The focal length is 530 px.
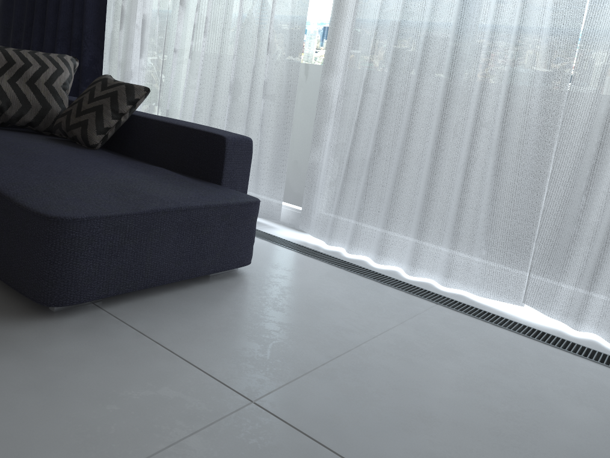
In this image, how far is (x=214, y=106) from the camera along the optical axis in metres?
3.06

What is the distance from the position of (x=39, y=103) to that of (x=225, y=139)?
1149 millimetres

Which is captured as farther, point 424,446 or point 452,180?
point 452,180

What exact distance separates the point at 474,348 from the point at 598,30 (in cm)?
119

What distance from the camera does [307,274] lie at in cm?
218

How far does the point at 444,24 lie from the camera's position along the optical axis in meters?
2.18

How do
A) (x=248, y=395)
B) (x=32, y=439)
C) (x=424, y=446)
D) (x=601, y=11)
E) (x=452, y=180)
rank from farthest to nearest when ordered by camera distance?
(x=452, y=180)
(x=601, y=11)
(x=248, y=395)
(x=424, y=446)
(x=32, y=439)

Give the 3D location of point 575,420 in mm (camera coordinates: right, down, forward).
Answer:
(686, 483, 1394)

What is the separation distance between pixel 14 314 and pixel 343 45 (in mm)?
1792

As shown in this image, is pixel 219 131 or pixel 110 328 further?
pixel 219 131

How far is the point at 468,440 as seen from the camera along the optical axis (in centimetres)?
124

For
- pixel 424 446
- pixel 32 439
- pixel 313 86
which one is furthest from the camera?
pixel 313 86

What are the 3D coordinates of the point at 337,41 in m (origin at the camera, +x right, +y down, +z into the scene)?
(0.16, -0.90, 2.48)

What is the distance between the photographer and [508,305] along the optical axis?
220 cm

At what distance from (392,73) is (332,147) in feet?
1.49

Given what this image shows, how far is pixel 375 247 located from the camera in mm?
2470

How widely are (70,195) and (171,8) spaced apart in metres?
2.05

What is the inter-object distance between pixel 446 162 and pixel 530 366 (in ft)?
2.92

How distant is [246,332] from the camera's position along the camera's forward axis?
5.20 ft

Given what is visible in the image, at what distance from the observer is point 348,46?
2.38 m

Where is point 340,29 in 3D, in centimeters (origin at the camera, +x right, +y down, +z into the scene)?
(17, -95, 246)

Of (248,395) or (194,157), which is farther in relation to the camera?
(194,157)

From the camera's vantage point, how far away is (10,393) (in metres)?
1.14
